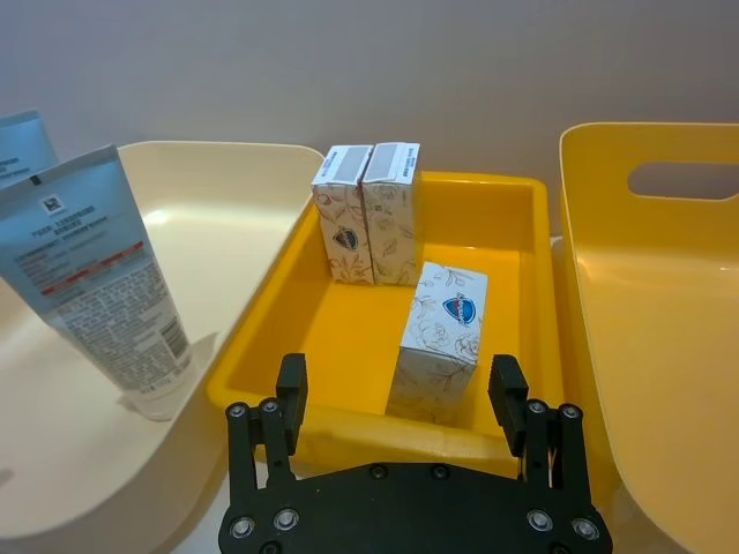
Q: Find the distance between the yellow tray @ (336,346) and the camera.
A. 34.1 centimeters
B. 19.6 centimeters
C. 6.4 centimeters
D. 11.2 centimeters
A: A
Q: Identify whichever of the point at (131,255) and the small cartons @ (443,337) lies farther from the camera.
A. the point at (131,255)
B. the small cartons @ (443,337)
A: A
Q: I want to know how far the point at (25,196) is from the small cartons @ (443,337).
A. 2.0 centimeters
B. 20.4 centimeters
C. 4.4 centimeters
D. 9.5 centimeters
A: B
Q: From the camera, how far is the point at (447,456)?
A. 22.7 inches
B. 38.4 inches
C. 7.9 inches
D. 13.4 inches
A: C
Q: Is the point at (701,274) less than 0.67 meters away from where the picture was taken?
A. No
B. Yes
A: B
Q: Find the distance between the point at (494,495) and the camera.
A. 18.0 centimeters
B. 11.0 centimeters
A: B
